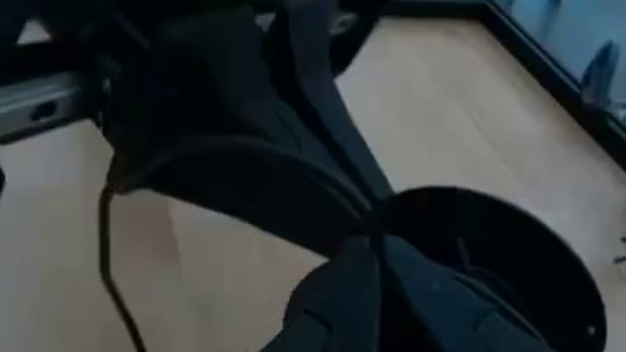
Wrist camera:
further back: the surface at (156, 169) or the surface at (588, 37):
the surface at (588, 37)
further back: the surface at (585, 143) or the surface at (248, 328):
the surface at (585, 143)
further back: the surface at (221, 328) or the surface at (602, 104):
the surface at (602, 104)
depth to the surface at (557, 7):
266 cm
